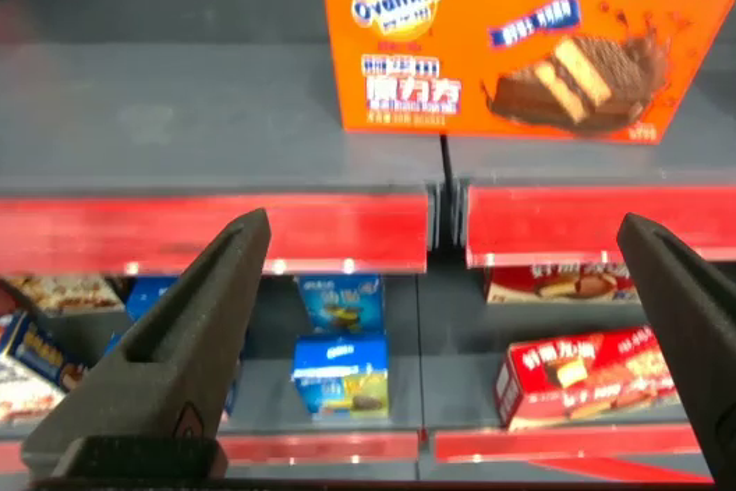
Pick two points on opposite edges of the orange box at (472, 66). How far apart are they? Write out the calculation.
Physical size ≈ 17.1 cm
Edges: (335, 66), (699, 66)
Size in pixels = 699 - 335 = 364 px
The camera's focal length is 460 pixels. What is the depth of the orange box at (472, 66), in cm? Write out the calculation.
Depth = focal length · physical size / size in pixels = 460 · 17.1 / 364 = 21.6 cm
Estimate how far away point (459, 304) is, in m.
0.62
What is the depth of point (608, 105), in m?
0.23
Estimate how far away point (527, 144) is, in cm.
24.4
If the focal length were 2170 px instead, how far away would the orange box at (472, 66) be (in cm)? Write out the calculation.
Depth = focal length · physical size / size in pixels = 2170 · 17.1 / 364 = 101.9 cm
